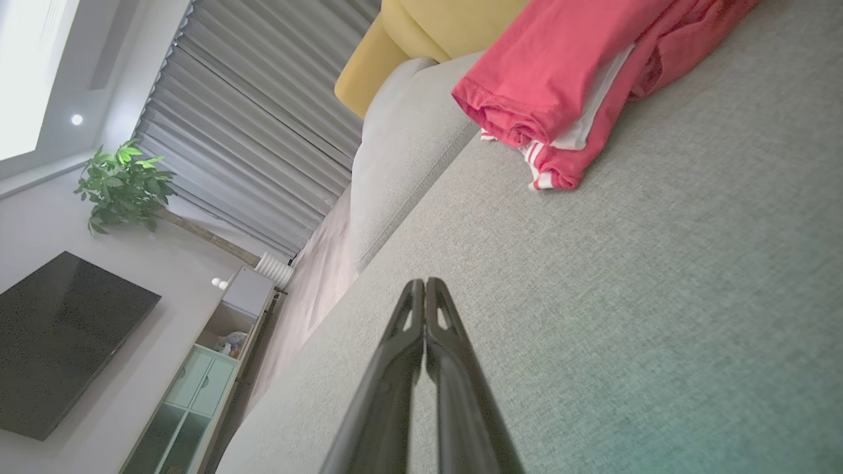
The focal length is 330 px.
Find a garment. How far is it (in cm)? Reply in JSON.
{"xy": [579, 73], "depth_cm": 17.7}
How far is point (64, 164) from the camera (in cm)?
274.5
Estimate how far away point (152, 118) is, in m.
3.147
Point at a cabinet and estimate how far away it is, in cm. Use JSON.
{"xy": [211, 368], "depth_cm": 213.3}
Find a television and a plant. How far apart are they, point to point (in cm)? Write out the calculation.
Television: at (59, 342), depth ≈ 184.8 cm
Plant: at (125, 184), depth ≈ 265.8 cm
Gap in the image plane ≈ 118.4 cm
Depth gap = 265.8 - 184.8 = 81.0 cm
Straight-line distance = √(gap in the image plane² + depth gap²) = √(118.4² + 81.0²) = 143.5 cm
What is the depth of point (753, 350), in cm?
10.1
